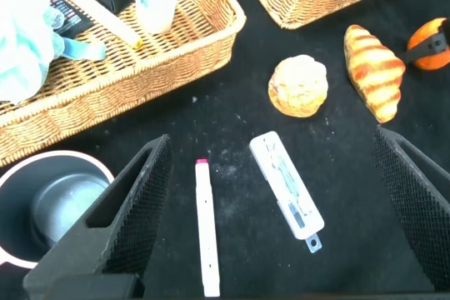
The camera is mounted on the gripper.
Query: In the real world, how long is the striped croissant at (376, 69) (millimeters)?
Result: 138 mm.
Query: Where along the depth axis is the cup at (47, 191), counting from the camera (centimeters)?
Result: 24.5 cm.
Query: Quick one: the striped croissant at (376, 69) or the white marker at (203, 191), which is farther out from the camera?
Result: The striped croissant.
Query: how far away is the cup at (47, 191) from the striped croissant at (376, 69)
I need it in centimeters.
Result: 40.9 cm.
